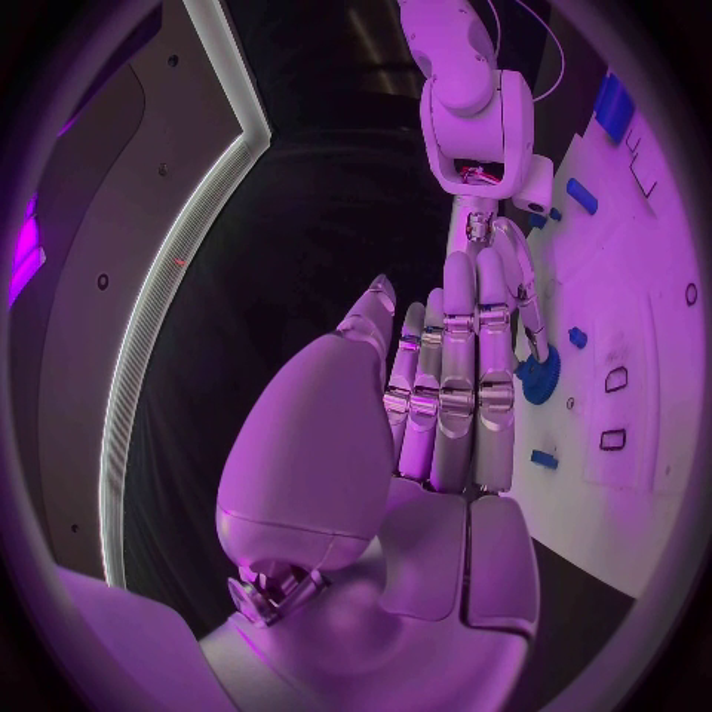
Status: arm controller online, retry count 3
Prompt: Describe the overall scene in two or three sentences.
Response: A robotic hand with jointed fingers reaches out in the foreground, with another robot arm and hand beyond it. To the right is a pale work surface with several blue parts and some black outlines drawn on it. A bright strip of light curves along a panel on the left, and the background is dark.

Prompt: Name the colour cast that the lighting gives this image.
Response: Purple or magenta

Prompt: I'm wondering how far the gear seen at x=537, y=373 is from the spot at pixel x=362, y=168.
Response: about 921mm

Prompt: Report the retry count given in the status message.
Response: 3

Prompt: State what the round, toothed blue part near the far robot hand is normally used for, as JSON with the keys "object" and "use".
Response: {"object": "gear", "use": "transmitting rotation between moving parts"}

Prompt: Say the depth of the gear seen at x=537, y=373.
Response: about 182mm

